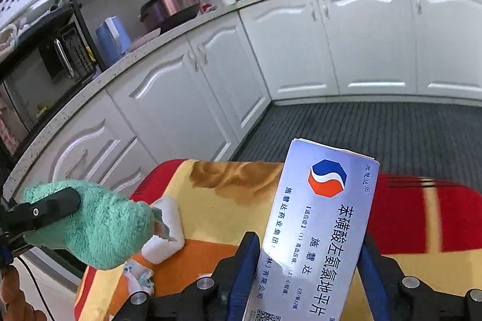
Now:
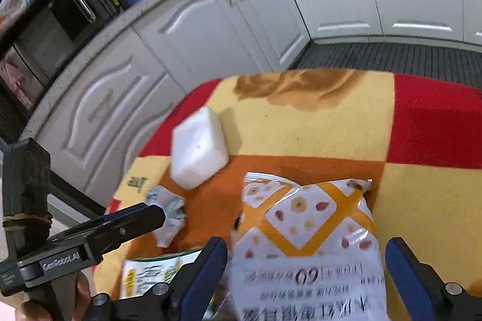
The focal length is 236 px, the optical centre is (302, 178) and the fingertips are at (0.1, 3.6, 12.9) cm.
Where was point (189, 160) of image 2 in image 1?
[155, 239]
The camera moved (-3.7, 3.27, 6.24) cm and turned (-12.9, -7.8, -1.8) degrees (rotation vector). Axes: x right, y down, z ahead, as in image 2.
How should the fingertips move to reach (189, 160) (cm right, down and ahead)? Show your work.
Match in image 1: (155, 239)
Lens distortion: too large to triangulate
Estimated depth ≈ 20.2 cm
Right of the camera ≈ -10.5 cm
Down from the camera ≈ -1.7 cm
Offset = (right, down, depth) - fingertips = (-10.5, -1.7, 20.2) - (0.1, 3.6, 12.9) = (-10.6, -5.3, 7.3) cm
Would closing now pinch that exact spot? no
